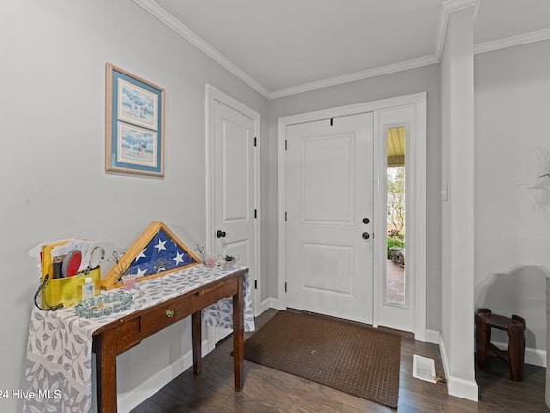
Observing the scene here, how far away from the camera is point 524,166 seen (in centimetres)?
203

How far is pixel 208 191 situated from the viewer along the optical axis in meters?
2.22

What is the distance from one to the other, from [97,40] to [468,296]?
2.67 m

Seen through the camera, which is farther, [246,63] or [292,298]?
[292,298]

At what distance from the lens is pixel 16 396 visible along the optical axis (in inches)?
47.0

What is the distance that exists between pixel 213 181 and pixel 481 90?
2.36 metres

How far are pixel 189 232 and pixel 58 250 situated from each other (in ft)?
2.95

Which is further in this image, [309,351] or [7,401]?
[309,351]

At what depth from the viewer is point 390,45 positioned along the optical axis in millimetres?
2206

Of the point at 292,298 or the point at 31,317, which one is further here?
the point at 292,298

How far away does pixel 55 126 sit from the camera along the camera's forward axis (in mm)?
1320

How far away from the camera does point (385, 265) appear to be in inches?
102

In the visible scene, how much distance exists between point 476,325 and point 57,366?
2.62m

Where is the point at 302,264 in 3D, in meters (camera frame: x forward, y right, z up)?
(3.02, 0.31, -0.66)

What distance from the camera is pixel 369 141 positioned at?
263 cm

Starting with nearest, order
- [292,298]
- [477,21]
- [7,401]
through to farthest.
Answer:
[7,401]
[477,21]
[292,298]

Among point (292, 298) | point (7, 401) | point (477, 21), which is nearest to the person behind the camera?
point (7, 401)

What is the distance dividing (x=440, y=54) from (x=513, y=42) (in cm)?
51

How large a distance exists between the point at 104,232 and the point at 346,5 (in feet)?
6.82

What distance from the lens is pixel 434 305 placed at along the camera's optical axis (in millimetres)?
2342

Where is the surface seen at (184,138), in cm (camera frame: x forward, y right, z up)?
(202, -68, 51)

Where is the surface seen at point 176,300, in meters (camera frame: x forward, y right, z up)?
(1.37, -0.50, -0.48)

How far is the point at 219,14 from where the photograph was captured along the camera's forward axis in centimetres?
186
